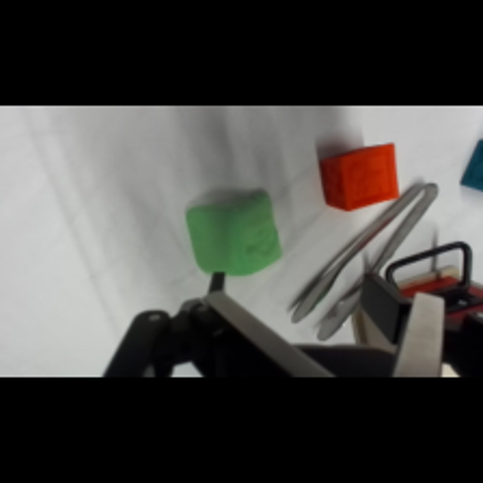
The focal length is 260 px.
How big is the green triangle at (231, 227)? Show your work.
True size ~ 9.9 cm
Edge pixels: (223, 191), (242, 275)
Apparent size = sqrt((242 - 223)**2 + (275 - 191)**2) = 86 px
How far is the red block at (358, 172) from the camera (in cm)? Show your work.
True size ~ 5.7 cm
Edge pixels: (356, 149), (361, 207)
Apparent size = sqrt((361 - 356)**2 + (207 - 149)**2) = 58 px
Distance from the camera = focal length * true size / apparent size = 260 * 5.7 / 58 = 25.6 cm
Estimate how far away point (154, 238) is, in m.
0.302
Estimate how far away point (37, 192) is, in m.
0.277
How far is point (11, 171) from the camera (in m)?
0.269
